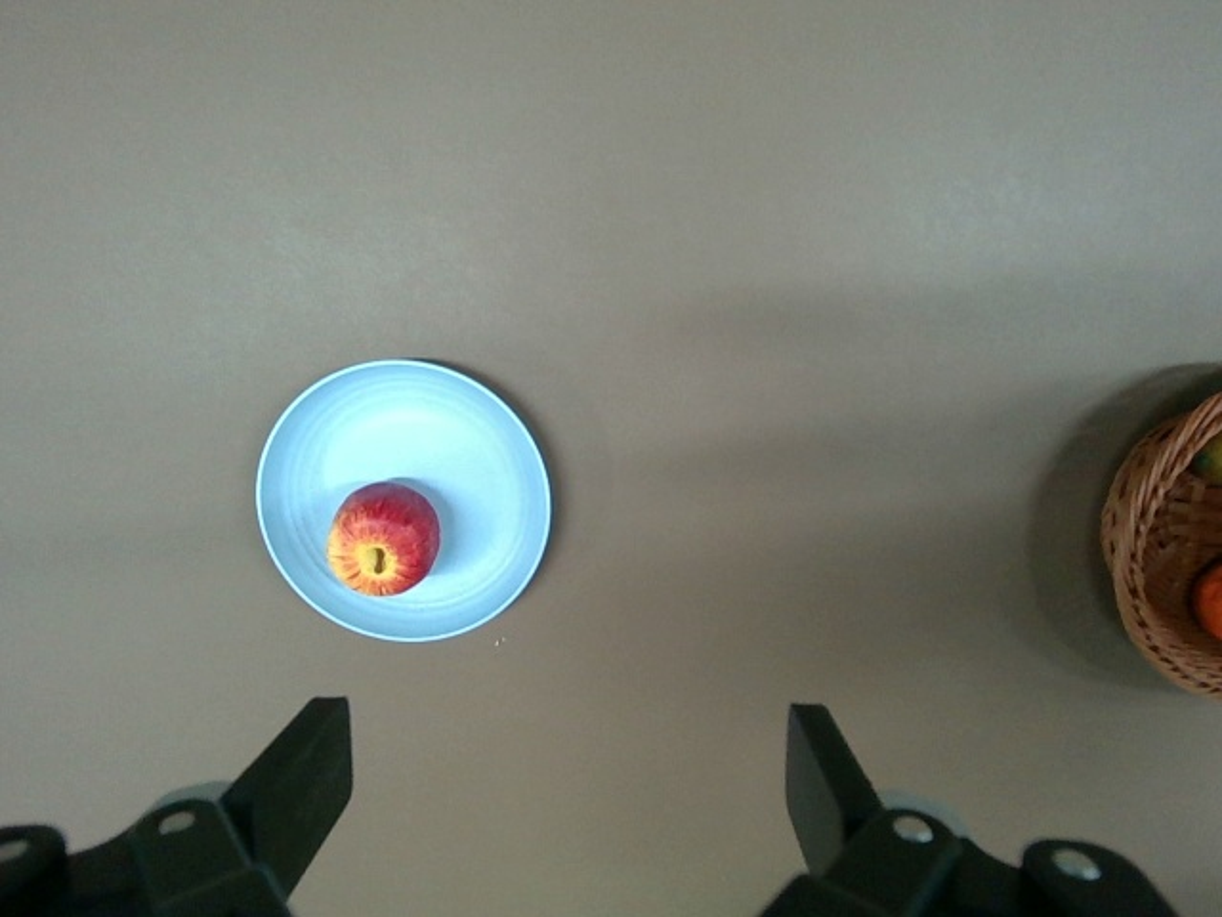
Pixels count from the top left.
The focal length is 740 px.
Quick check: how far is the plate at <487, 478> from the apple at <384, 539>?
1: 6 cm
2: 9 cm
2
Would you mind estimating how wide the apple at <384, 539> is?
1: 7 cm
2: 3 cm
1
